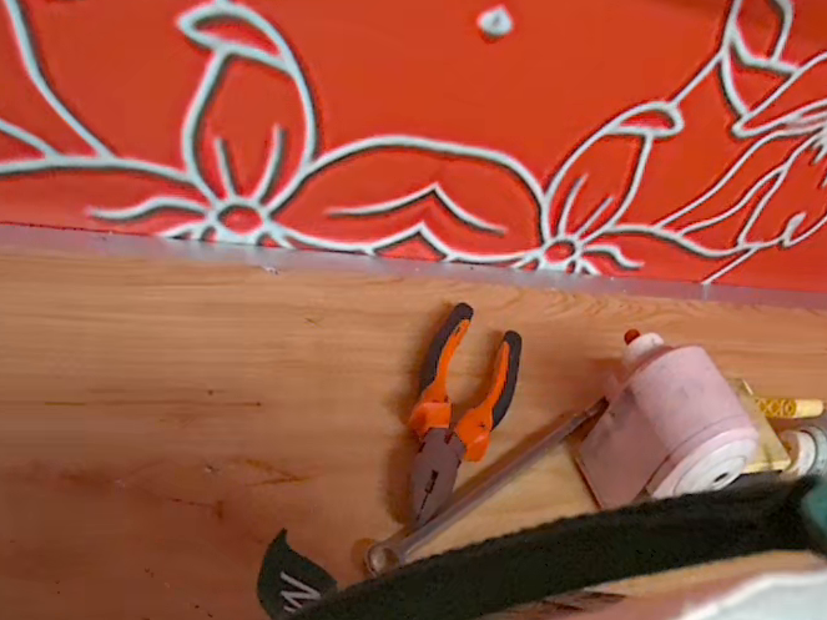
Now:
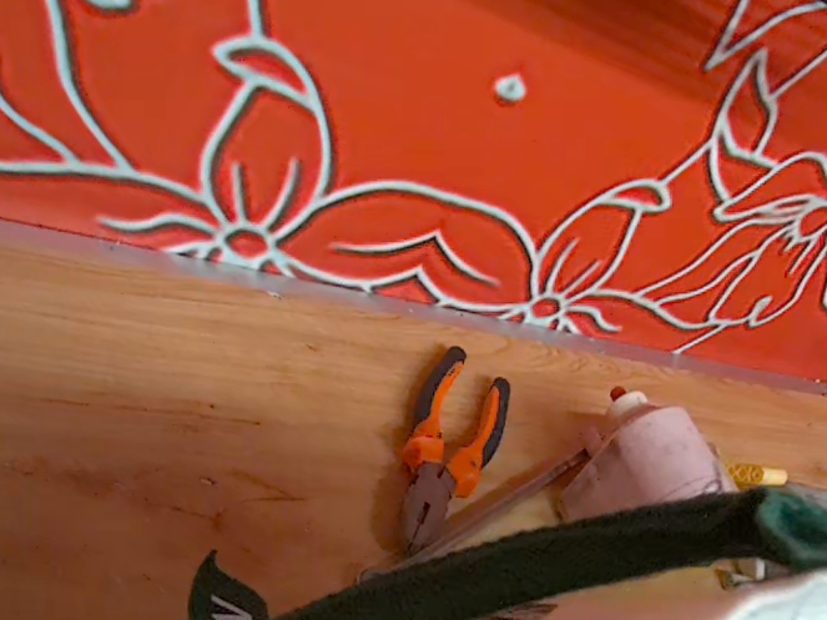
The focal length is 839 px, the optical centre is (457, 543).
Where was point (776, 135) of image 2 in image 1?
[793, 36]
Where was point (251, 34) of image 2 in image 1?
[214, 0]
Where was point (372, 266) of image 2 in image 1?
[372, 227]
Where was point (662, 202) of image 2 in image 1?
[675, 125]
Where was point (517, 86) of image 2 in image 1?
[502, 19]
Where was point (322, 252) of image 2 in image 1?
[318, 219]
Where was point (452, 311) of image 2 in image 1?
[460, 265]
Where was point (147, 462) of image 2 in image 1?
[146, 455]
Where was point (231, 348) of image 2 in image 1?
[227, 330]
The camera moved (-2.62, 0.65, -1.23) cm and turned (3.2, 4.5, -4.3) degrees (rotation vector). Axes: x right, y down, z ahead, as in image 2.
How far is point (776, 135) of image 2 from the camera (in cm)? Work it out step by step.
In image 1: (793, 36)
Lens distortion: small, but non-square pixels can throw off triangulation
Depth by eye: about 55.7 cm
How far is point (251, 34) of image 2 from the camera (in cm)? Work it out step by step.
In image 1: (214, 0)
Lens distortion: small, but non-square pixels can throw off triangulation
Depth by eye: about 40.1 cm
